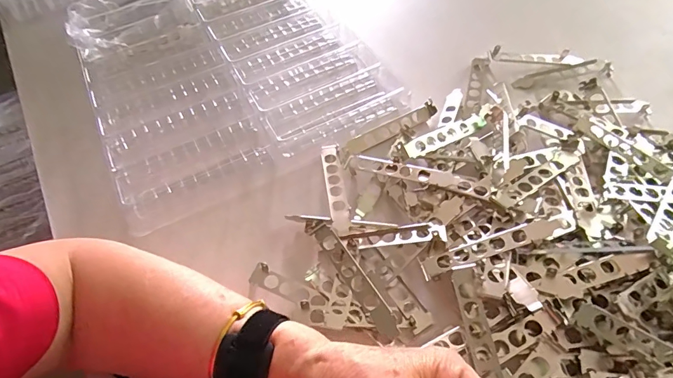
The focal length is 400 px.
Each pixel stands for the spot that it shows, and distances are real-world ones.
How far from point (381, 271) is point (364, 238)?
0.114 feet

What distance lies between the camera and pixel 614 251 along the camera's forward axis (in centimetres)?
32.0

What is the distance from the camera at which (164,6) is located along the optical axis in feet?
1.939

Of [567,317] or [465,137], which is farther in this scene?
[465,137]

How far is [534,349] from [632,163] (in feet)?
0.719

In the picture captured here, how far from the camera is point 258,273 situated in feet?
1.204

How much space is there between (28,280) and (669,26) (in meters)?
0.762

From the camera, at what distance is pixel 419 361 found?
241 millimetres

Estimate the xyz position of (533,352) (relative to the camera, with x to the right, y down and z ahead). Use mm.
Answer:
(147, 123, 302)

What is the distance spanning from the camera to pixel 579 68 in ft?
1.630

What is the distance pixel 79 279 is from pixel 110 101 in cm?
30.6

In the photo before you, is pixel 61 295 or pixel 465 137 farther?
pixel 465 137

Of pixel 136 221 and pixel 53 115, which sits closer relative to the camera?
pixel 136 221

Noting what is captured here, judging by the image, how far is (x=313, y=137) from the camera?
0.465m

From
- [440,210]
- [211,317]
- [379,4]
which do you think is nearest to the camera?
[211,317]

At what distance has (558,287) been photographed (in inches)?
12.58

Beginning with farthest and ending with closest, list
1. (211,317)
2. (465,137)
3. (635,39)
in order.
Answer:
(635,39)
(465,137)
(211,317)

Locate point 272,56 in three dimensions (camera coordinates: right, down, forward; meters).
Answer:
(-0.087, -0.180, 0.548)

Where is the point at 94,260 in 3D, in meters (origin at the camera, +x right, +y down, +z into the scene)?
(-0.180, 0.053, 0.299)

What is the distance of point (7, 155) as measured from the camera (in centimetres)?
69.3

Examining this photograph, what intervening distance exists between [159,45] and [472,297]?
0.513 meters

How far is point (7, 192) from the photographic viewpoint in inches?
26.12

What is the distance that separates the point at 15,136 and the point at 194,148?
19.13 inches
